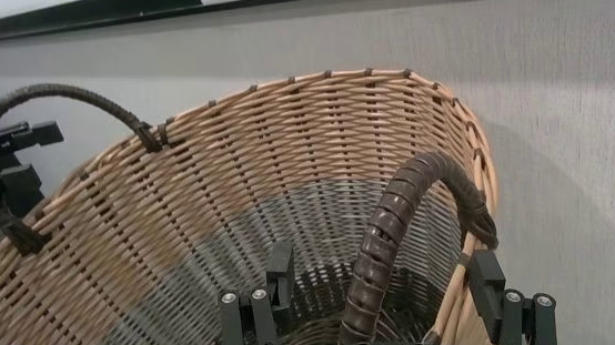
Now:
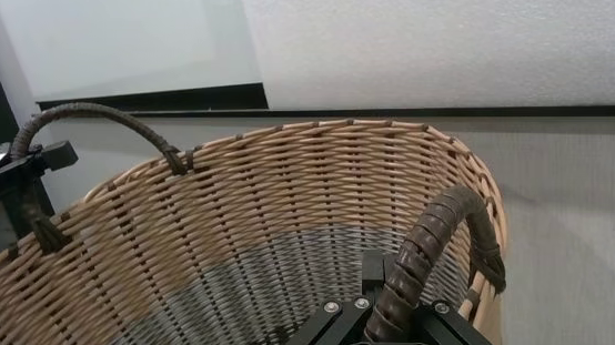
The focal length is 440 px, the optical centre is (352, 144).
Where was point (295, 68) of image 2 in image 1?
out of view
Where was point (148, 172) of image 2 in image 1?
moved
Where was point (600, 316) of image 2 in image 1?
[564, 195]
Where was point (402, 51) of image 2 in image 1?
out of view
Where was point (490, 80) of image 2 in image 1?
out of view
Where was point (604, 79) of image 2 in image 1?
out of view
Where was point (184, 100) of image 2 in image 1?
[112, 5]
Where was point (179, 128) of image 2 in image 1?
[113, 39]
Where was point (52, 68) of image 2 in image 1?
out of view
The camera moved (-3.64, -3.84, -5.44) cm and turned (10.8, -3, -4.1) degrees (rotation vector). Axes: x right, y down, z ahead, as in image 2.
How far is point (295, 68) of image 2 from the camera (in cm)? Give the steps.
Match in image 1: out of view, so can't triangulate
Depth by eye ~ 67.4 cm
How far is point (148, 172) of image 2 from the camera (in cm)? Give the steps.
Match in image 1: it moved, so can't triangulate
Depth by eye ~ 40.3 cm
